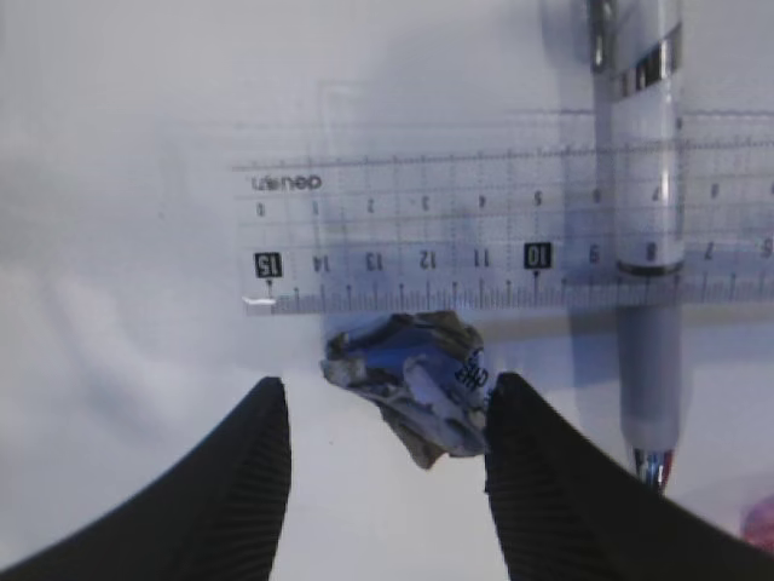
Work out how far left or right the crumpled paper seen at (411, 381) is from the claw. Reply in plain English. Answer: Around 6 mm to the right.
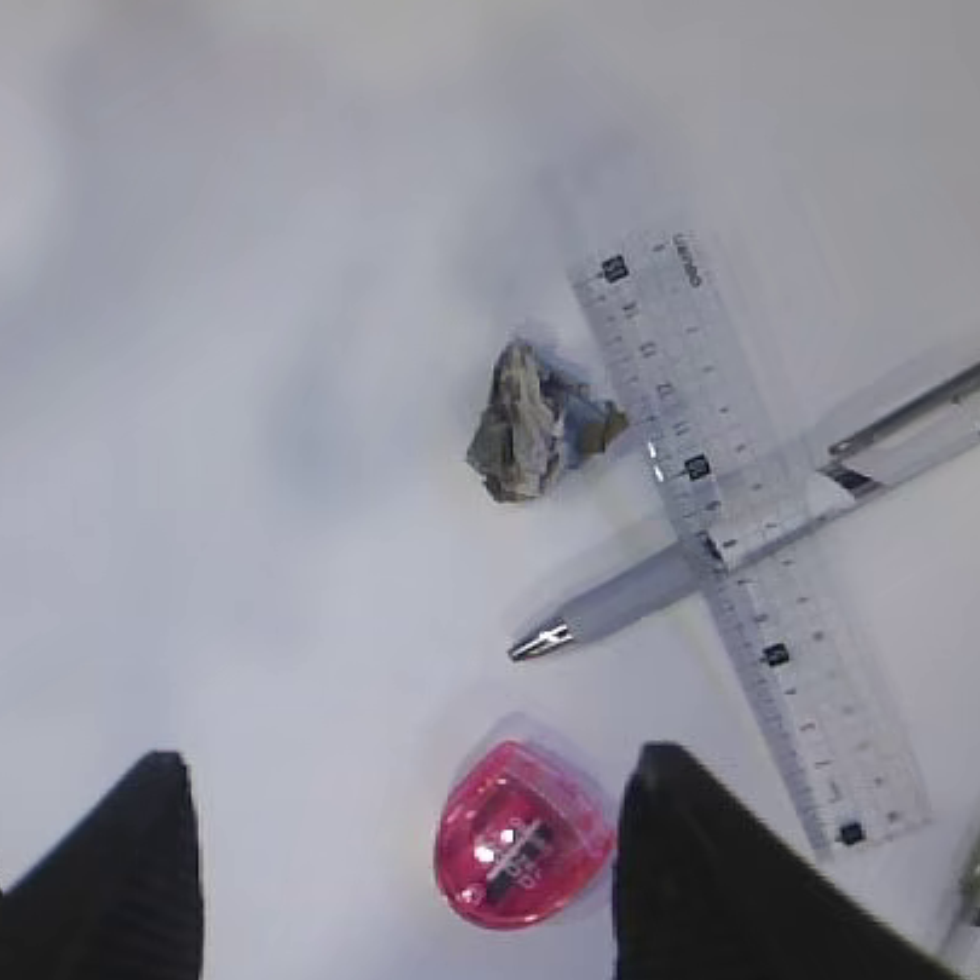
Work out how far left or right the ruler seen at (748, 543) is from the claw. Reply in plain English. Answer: Around 85 mm to the right.
